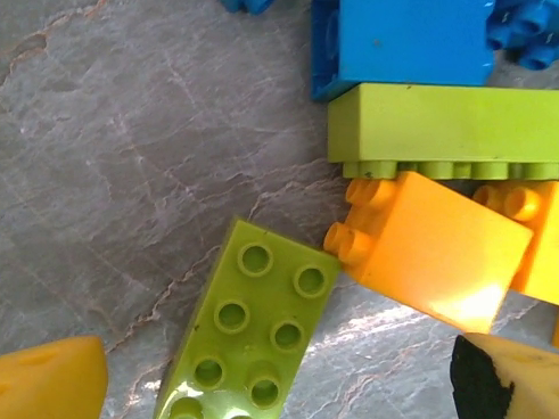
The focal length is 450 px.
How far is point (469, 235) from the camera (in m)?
0.115
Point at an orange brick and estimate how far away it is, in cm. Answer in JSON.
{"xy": [434, 248], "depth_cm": 11.5}
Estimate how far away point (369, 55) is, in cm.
11.1
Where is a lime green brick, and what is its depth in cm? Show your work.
Pixel: (245, 346)
Edges: (189, 325), (297, 370)
Size in pixels = √((297 − 189)² + (370 − 325)²) = 117 px
Actual size ≈ 3.2 cm
Distance from the camera = focal length × actual size ÷ size in pixels = 450 × 3.2 ÷ 117 = 12.3 cm
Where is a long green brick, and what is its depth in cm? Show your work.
Pixel: (457, 123)
Edges: (458, 178), (459, 87)
Size in pixels = √((459 − 458)² + (178 − 87)²) = 91 px
Actual size ≈ 2.5 cm
Distance from the camera = focal length × actual size ÷ size in pixels = 450 × 2.5 ÷ 91 = 12.4 cm
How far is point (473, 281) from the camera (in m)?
0.116
